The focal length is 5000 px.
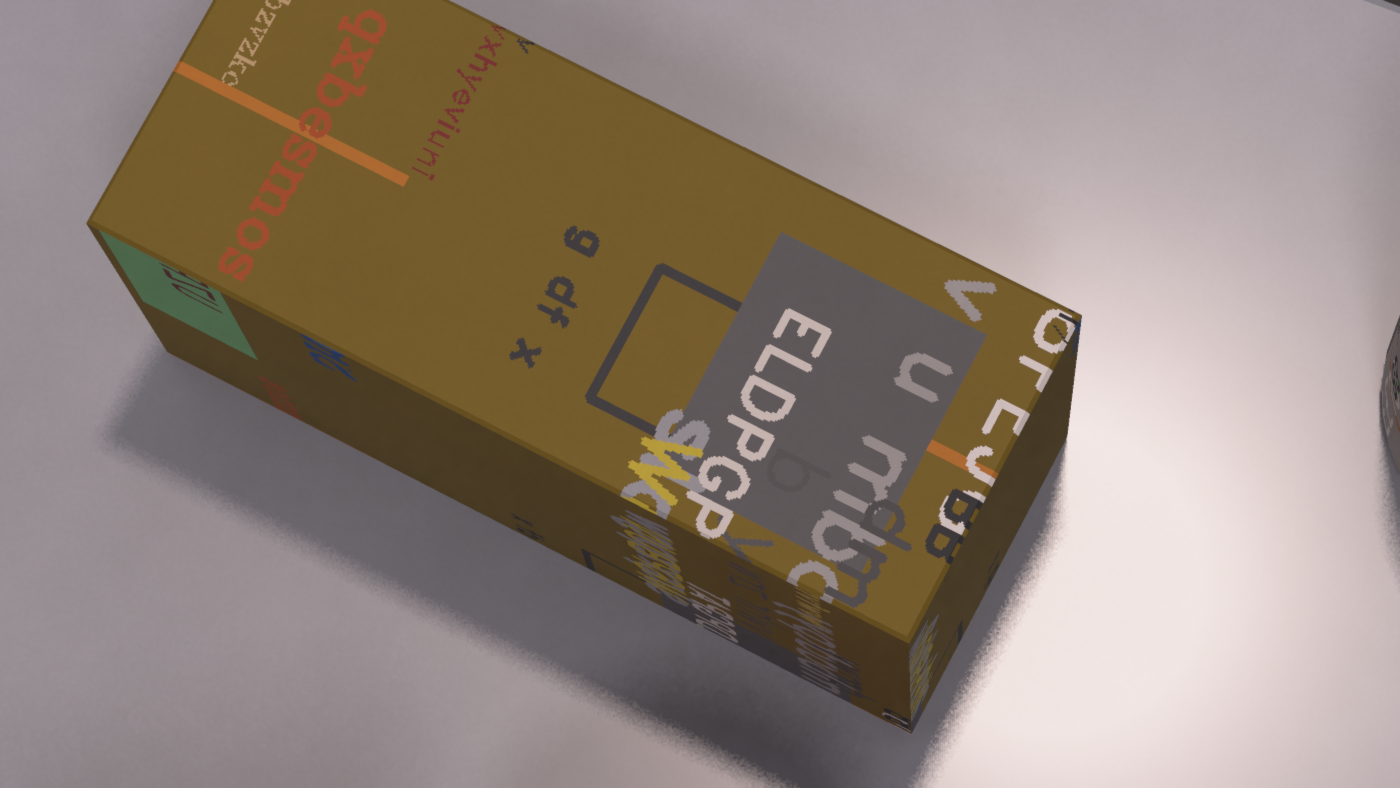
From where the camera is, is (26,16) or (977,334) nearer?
(977,334)

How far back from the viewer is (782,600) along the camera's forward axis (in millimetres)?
848

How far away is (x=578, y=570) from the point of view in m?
0.926

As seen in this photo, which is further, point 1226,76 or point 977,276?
point 1226,76

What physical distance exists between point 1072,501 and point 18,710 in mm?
199

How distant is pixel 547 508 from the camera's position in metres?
0.883

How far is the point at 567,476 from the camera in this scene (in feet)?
2.759

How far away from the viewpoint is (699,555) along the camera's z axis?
2.783ft

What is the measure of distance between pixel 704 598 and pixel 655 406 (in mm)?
64

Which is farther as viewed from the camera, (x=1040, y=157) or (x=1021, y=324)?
(x=1040, y=157)

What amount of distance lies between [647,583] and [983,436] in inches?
3.83

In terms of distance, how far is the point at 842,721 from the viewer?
3.009 ft

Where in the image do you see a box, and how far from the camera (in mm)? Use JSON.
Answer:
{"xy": [598, 327], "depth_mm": 839}

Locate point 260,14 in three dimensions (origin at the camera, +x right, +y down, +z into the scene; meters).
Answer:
(-0.075, -0.065, 0.854)

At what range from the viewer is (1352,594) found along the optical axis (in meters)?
0.918

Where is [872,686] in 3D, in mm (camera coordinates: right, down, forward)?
(31, 52, 886)

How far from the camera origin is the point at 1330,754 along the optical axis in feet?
2.991

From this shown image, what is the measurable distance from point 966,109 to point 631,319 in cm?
12.8
